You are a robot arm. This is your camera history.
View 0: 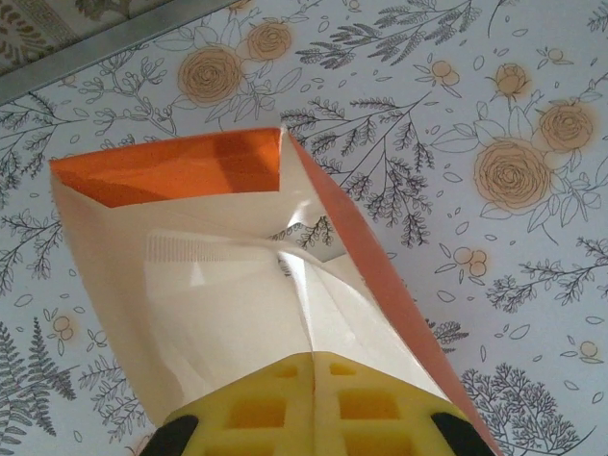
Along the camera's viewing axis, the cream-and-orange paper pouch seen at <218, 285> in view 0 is 192 mm out.
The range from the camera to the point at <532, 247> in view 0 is 190 mm.
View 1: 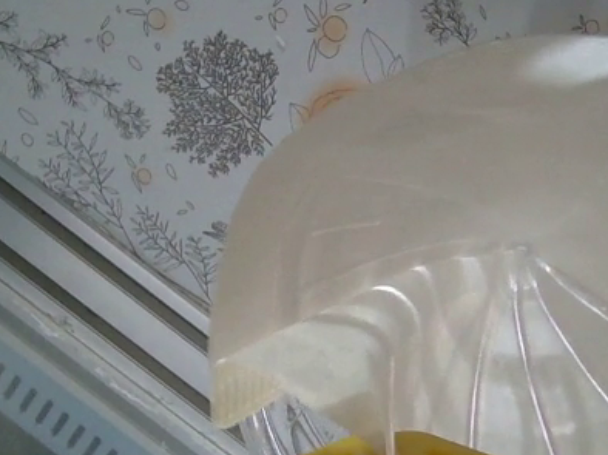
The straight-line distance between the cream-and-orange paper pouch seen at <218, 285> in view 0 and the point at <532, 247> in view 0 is 162 mm.
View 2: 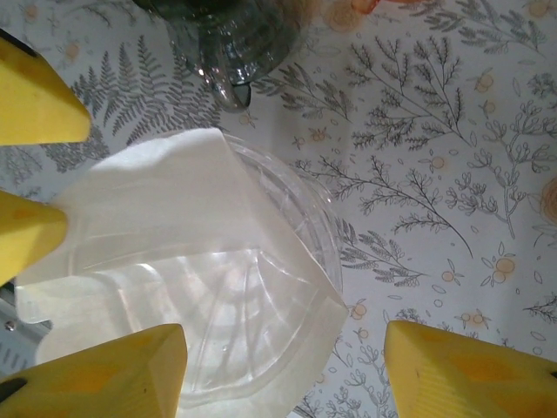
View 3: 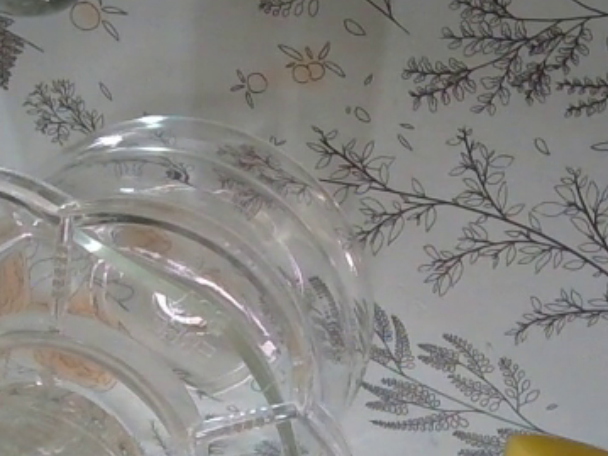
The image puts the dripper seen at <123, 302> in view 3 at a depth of 197 mm.
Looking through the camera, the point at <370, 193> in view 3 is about 190 mm away.
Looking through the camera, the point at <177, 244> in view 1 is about 302 mm away.
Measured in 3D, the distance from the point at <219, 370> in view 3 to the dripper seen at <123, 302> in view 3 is 35 mm.
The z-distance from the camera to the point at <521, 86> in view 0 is 208 mm.
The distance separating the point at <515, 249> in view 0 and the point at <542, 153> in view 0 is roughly 56 mm.
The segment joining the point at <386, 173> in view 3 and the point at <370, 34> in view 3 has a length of 39 mm.
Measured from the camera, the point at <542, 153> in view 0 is 199 mm away.
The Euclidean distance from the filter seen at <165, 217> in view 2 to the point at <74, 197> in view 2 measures 31 mm.
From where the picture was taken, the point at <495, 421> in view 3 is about 203 mm away.
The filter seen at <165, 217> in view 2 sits 130 mm from the camera.
